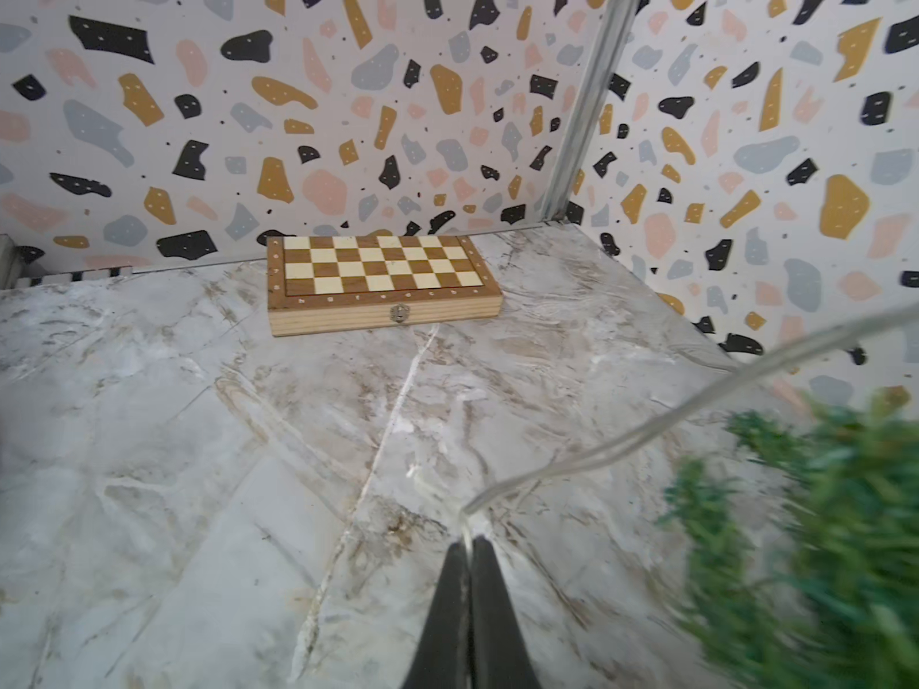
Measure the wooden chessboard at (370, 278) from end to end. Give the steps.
True size ≈ 23.6 cm
Endpoints: (267, 287), (487, 268)
Size in the image = √((487 − 267)² + (287 − 268)²) = 221 px
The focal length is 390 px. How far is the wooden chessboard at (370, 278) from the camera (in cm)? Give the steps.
Distance = focal length × true size ÷ size in the image = 390 × 23.6 ÷ 221 = 41.6 cm
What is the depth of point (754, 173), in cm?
47.1
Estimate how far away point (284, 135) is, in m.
0.46
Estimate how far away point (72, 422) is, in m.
0.27
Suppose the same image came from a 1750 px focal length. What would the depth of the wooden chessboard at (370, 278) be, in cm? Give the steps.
Distance = focal length × true size ÷ size in the image = 1750 × 23.6 ÷ 221 = 186.9 cm
